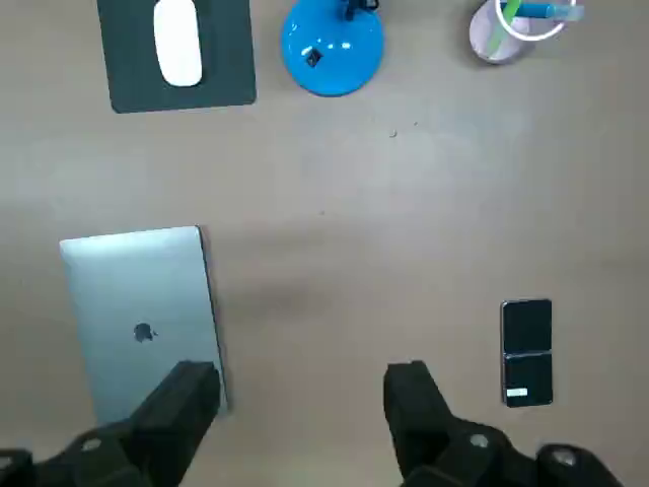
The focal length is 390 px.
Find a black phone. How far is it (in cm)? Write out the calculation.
Pixel: (525, 320)
Edge pixels: (502, 354), (551, 352)
Size in pixels = sqrt((551 - 502)^2 + (354 - 352)^2) = 49 px
True size ≈ 7.5 cm
Depth = focal length * true size / size in pixels = 390 * 7.5 / 49 = 59.7 cm
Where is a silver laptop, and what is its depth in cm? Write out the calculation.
Pixel: (138, 284)
Edge pixels: (79, 337), (213, 314)
Size in pixels = sqrt((213 - 79)^2 + (337 - 314)^2) = 136 px
True size ≈ 21.5 cm
Depth = focal length * true size / size in pixels = 390 * 21.5 / 136 = 61.7 cm
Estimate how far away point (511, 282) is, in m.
0.582
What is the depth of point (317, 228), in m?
0.575
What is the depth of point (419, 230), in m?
0.573
